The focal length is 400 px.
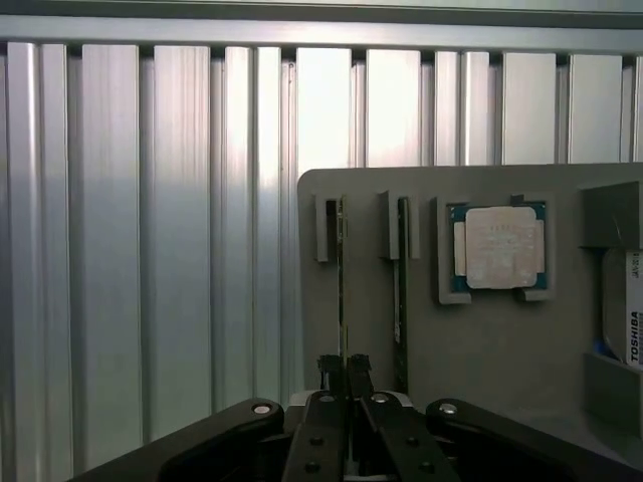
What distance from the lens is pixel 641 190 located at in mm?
183

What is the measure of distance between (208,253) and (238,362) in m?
0.064

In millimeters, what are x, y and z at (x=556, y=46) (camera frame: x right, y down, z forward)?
(137, -116, 227)

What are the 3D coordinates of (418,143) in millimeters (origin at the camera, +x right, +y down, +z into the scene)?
(56, -59, 226)

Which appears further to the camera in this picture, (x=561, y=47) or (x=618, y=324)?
(x=561, y=47)

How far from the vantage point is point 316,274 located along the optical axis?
217mm

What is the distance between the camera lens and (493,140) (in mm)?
228

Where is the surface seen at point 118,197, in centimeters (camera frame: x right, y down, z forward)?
(-11.4, -2.7, 22.1)

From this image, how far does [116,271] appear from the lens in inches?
8.71

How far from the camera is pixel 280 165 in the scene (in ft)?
0.738

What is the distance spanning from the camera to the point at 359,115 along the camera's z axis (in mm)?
226

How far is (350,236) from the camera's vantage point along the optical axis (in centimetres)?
21.8

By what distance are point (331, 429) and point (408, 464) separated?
21 mm

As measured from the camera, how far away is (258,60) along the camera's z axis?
0.222 m

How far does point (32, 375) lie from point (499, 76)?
0.318 meters

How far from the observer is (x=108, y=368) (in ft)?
0.728

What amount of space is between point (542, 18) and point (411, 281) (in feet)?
0.565

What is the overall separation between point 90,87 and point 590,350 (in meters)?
0.319

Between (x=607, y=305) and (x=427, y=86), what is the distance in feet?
0.516
